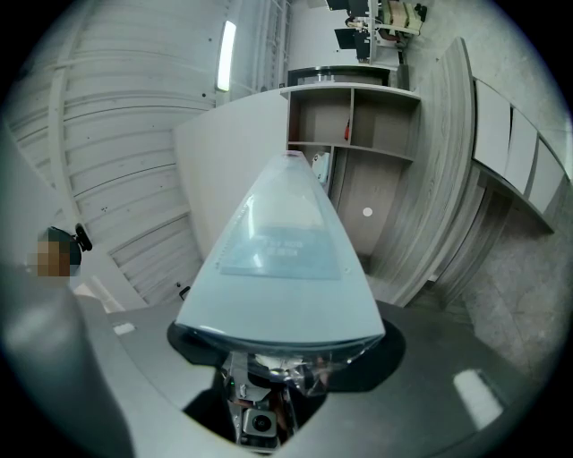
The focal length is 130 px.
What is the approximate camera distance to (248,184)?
0.936 metres

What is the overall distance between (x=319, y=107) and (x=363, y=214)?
60.3 cm

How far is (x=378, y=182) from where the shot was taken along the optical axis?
57.6 centimetres

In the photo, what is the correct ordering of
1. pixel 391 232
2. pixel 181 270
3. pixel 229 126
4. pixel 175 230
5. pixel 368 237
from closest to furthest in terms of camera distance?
pixel 391 232, pixel 368 237, pixel 229 126, pixel 175 230, pixel 181 270

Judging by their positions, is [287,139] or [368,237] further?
[368,237]

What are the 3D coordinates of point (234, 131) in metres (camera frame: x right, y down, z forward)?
(-0.362, -0.660, 0.796)

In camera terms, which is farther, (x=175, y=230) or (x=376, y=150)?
(x=175, y=230)

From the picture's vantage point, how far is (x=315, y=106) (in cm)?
54.2

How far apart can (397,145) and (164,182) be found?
7.028 feet

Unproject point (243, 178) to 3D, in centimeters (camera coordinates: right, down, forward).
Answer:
(-31.5, -34.5, 93.5)

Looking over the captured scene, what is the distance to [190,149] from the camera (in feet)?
3.545

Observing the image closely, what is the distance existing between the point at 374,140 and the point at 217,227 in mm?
1498

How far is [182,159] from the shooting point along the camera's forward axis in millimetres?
1206

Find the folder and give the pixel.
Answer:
[282,269]

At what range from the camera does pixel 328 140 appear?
602mm

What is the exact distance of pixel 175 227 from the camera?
1.543 m

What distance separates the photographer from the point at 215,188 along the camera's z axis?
112.0cm

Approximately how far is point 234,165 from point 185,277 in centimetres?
196.5
